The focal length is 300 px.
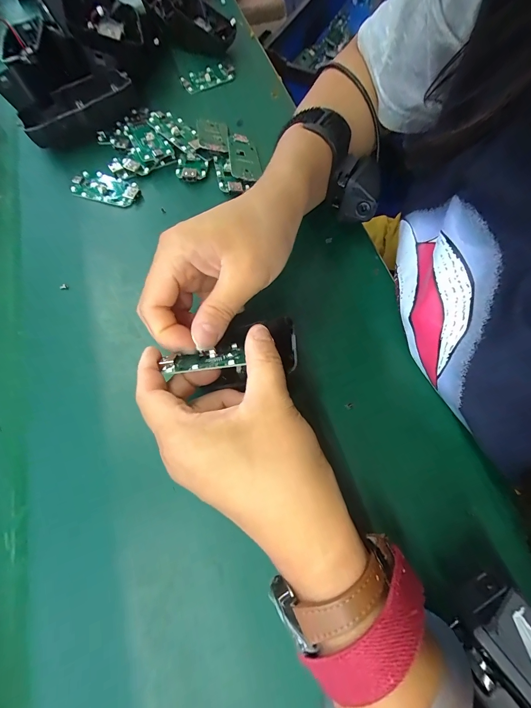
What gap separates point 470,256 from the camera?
179 mm

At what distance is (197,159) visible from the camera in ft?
0.975

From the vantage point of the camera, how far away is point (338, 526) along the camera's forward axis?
126 millimetres

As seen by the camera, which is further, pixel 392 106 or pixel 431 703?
pixel 392 106

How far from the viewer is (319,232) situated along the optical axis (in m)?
0.261

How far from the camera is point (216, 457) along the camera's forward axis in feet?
0.438

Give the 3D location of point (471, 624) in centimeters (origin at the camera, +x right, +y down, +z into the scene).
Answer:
(8.8, 11.6, 12.8)

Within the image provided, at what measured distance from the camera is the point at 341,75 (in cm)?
26.3

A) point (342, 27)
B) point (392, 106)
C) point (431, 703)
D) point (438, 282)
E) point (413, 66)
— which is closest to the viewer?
point (431, 703)

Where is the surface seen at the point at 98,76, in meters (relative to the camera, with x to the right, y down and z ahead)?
(-0.176, -0.292, 0.314)

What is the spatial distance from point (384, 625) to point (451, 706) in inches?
1.30

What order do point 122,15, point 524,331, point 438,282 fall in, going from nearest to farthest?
point 524,331, point 438,282, point 122,15

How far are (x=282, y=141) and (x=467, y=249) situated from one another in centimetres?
15.5

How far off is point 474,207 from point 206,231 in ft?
0.541

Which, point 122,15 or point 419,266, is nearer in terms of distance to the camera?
point 419,266

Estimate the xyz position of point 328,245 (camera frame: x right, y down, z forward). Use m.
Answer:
(0.056, -0.096, 0.265)

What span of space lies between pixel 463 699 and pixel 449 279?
0.642 feet

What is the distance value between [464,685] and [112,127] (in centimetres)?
47.7

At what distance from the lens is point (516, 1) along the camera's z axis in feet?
0.516

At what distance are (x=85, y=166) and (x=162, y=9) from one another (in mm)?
259

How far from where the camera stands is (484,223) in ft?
0.598

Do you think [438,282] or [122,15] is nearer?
[438,282]

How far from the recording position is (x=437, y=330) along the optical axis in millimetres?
188
